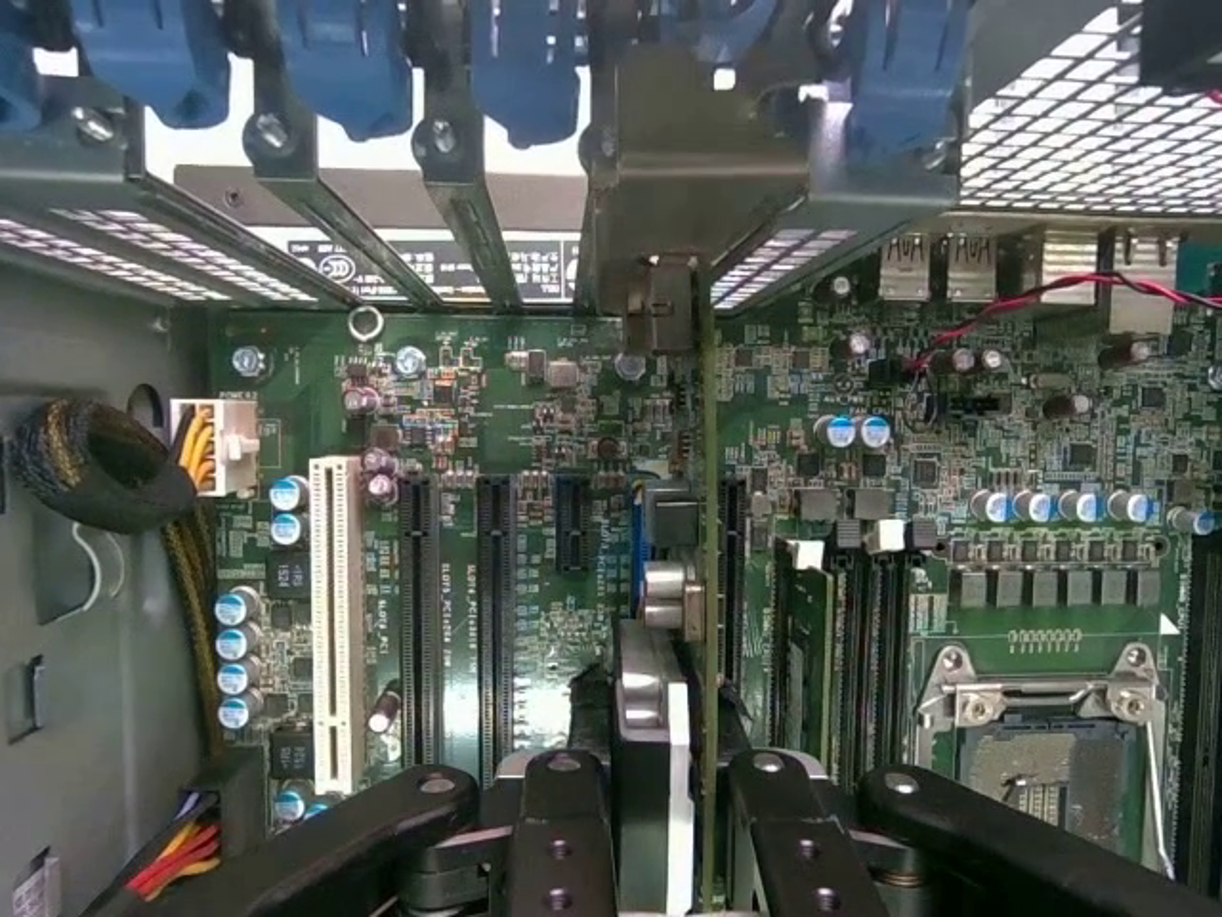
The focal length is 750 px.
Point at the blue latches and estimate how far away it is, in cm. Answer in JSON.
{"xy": [516, 56], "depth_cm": 8.0}
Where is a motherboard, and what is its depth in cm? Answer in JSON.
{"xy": [575, 411], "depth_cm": 20.2}
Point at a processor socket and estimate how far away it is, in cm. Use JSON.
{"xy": [1032, 738], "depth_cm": 21.4}
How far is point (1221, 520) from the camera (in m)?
0.213
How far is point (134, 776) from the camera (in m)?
0.173
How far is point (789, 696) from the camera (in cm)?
20.1
